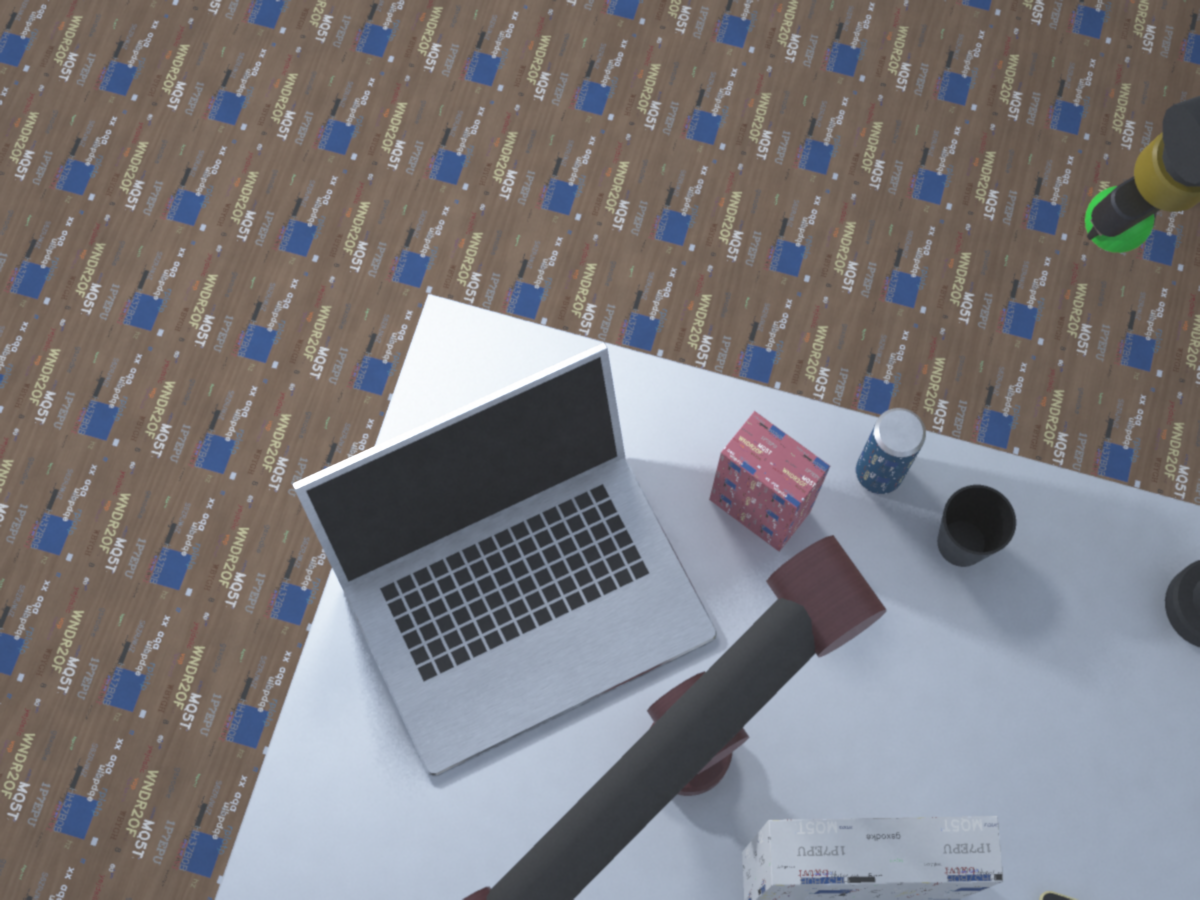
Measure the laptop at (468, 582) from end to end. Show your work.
Physical size ≈ 33.3 cm
Edges: (362, 631), (648, 501)
Size in pixels = √((648 - 362)² + (631 - 501)²) = 314 px
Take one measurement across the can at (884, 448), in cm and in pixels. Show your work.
Physical size ≈ 5.1 cm
Edges: (868, 440), (912, 462)
Size in pixels = √((912 - 868)² + (462 - 440)²) = 49 px
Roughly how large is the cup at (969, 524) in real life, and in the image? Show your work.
Physical size ≈ 8.6 cm
Edges: (937, 541), (1011, 504)
Size in pixels = √((1011 - 937)² + (541 - 504)²) = 83 px
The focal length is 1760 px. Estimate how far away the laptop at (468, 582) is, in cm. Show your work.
Depth = focal length · physical size / size in pixels = 1760 · 33.3 / 314 = 186.6 cm
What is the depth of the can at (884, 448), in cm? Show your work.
Depth = focal length · physical size / size in pixels = 1760 · 5.1 / 49 = 183.2 cm
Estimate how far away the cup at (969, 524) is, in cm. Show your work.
Depth = focal length · physical size / size in pixels = 1760 · 8.6 / 83 = 182.4 cm
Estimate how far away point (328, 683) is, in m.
1.834
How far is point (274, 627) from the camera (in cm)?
252.8
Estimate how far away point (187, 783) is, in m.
2.454
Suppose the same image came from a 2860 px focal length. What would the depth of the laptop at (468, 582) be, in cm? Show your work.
Depth = focal length · physical size / size in pixels = 2860 · 33.3 / 314 = 303.3 cm
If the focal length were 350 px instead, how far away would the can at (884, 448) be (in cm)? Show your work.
Depth = focal length · physical size / size in pixels = 350 · 5.1 / 49 = 36.4 cm
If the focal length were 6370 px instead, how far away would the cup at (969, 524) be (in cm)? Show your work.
Depth = focal length · physical size / size in pixels = 6370 · 8.6 / 83 = 660.0 cm
